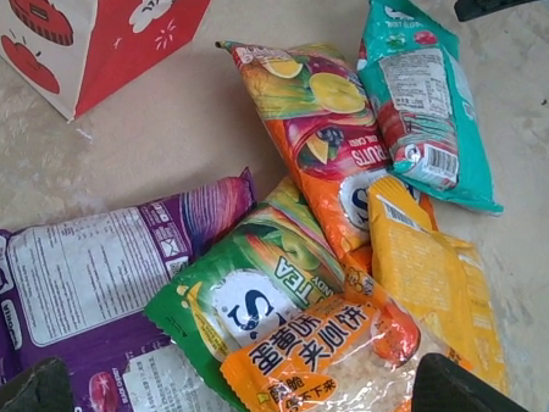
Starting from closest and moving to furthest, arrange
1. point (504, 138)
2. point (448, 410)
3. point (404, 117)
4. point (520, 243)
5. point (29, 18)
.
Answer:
1. point (448, 410)
2. point (29, 18)
3. point (404, 117)
4. point (520, 243)
5. point (504, 138)

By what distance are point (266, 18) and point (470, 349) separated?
268 millimetres

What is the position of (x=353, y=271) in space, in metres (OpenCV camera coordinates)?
(0.038, 0.032, 0.234)

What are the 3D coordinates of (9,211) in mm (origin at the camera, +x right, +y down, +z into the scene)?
(-133, 3, 228)

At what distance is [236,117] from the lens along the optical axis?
1.036 feet

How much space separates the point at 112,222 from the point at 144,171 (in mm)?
57

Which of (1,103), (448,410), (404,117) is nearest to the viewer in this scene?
(448,410)

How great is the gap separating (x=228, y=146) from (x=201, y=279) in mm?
117

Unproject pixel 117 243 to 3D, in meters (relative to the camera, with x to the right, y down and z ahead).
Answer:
(-0.072, 0.017, 0.214)

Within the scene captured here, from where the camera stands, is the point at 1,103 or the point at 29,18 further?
the point at 1,103

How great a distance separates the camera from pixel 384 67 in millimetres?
344

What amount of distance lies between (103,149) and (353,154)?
148 millimetres

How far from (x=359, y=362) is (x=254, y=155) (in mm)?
153

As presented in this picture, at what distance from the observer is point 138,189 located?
0.872 ft

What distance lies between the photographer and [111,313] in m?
0.201

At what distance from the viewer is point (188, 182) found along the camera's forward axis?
0.282m

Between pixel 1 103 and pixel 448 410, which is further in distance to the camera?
pixel 1 103

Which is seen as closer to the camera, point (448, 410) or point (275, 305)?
point (448, 410)

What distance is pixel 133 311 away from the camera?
0.672 feet

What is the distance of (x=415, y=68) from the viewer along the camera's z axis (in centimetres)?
34.4

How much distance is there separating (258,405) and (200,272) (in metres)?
0.062

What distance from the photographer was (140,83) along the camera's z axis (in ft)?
0.960

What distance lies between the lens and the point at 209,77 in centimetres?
31.9
